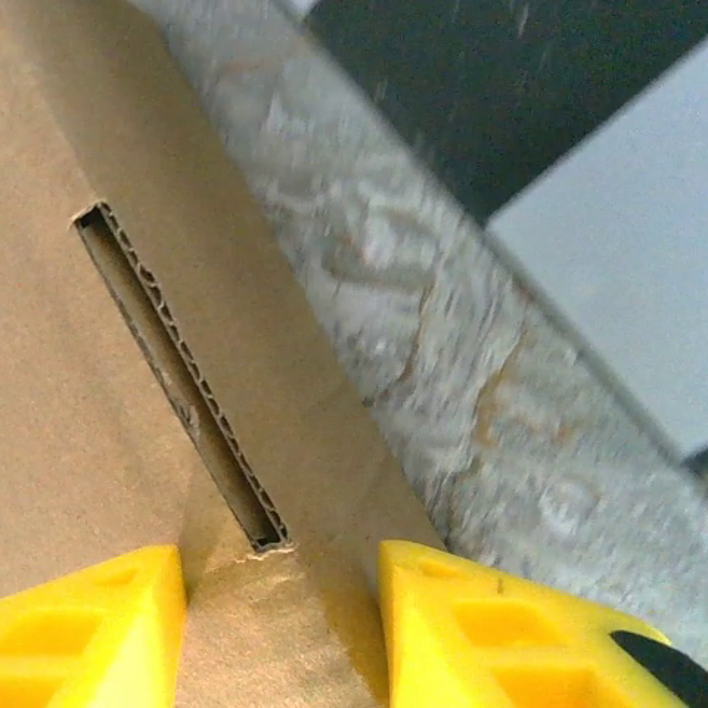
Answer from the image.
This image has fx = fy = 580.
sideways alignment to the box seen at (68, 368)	Left 3.5 centimeters
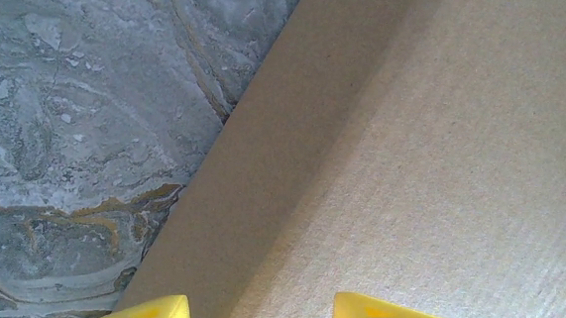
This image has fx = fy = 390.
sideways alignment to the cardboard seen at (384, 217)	Right 3.4 centimeters
